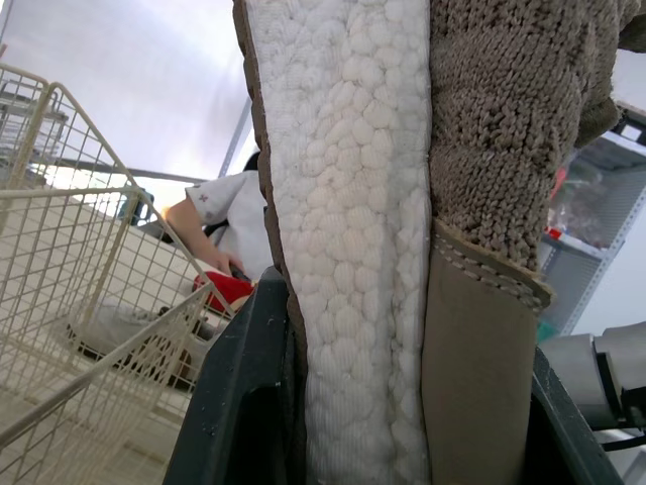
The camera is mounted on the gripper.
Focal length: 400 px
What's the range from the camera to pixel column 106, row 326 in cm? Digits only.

37.0

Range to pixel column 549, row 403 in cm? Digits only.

6.1

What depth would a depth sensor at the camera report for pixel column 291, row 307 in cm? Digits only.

6.5

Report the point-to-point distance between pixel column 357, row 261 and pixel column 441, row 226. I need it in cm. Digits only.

1.4

